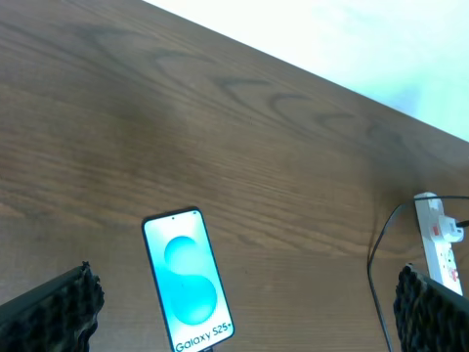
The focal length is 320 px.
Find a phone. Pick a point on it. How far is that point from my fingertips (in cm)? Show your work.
Where the fingertips would meet: pixel (248, 288), depth ≈ 9.5 cm
Phone: pixel (189, 286), depth ≈ 36.7 cm
Ahead = object depth − fingertip depth = 36.7 − 9.5 = 27.2 cm
Right of the fingertips ≈ -7.1 cm
Down from the fingertips ≈ 9.4 cm
Straight-line distance = √(ahead² + right² + down²) = √(27.2² + (-7.1)² + 9.4²) = 29.6 cm
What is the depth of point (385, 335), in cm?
49.6
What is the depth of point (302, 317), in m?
0.436
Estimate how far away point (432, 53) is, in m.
0.581
